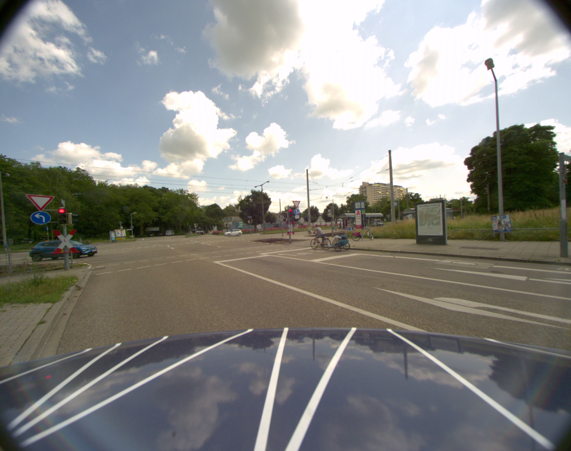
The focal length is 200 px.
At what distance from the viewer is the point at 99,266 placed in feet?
38.2

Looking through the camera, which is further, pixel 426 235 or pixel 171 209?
pixel 171 209

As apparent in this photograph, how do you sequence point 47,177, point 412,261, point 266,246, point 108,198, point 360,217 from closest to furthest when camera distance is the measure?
point 412,261
point 266,246
point 360,217
point 47,177
point 108,198

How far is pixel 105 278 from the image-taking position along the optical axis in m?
8.35

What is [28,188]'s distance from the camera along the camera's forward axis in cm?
3455

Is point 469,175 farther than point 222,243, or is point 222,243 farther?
point 469,175

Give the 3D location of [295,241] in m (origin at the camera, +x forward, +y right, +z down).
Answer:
(23.42, 1.00, 1.55)

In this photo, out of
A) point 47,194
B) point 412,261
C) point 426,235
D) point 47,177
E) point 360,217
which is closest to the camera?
point 412,261

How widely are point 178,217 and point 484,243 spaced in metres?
75.6

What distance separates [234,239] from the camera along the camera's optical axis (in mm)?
28701

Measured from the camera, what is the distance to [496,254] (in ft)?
27.3

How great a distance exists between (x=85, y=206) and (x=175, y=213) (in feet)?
73.8

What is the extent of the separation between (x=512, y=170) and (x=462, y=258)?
49.9 metres

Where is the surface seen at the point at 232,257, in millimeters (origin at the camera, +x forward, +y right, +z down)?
(12025, -3262, 1790)

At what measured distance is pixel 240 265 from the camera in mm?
9074

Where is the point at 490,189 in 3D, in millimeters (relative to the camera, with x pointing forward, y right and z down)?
(46402, 47270, -8889)

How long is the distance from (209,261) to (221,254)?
2.85 meters

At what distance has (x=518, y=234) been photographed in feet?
34.2

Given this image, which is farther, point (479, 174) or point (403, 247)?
point (479, 174)

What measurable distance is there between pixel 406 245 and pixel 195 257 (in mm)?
13048

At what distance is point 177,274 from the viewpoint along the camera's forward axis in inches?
310

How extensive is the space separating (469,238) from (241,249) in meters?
15.5

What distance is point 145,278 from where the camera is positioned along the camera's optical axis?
25.6 feet
